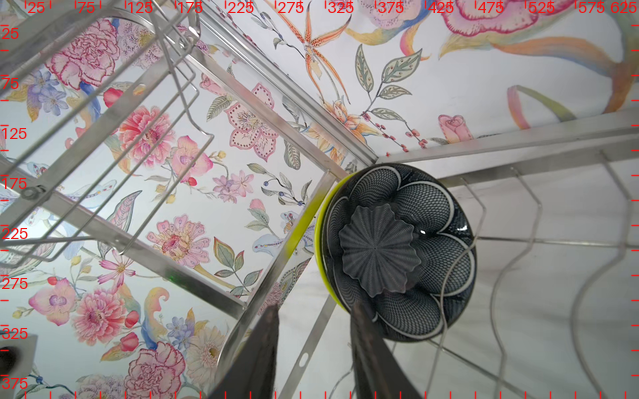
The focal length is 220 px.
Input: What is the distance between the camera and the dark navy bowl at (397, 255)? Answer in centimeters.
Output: Approximately 19.7 centimeters.
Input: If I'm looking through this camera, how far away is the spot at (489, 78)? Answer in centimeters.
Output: Approximately 26.2 centimeters.
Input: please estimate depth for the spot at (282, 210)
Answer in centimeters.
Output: Approximately 60.5 centimeters.
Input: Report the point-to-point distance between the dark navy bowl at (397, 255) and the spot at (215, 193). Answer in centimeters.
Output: Approximately 48.9 centimeters.
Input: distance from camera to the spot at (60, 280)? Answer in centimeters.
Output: Approximately 50.1 centimeters.
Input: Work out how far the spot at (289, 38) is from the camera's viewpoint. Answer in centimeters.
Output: Approximately 43.7 centimeters.
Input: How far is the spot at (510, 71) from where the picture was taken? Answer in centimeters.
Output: Approximately 24.1 centimeters.
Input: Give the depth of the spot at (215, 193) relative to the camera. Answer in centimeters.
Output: Approximately 56.6 centimeters.
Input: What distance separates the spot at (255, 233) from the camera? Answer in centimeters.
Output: Approximately 59.1 centimeters.
